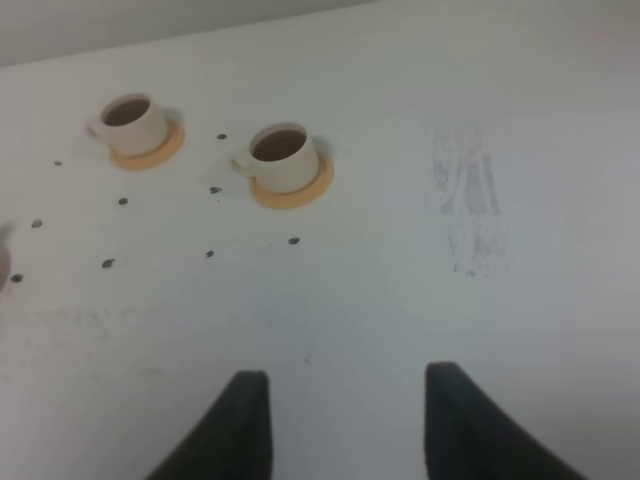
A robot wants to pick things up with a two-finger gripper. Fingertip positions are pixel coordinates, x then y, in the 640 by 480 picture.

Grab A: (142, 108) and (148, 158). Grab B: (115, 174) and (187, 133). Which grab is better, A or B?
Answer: A

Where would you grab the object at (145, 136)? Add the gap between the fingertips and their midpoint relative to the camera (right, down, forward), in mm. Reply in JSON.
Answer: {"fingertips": [[107, 165], [162, 105]], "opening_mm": 89, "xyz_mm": [-176, -106, 586]}

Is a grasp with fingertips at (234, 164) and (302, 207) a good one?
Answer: No

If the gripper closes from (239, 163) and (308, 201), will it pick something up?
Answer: No

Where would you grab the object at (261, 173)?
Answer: [[246, 194], [317, 140]]

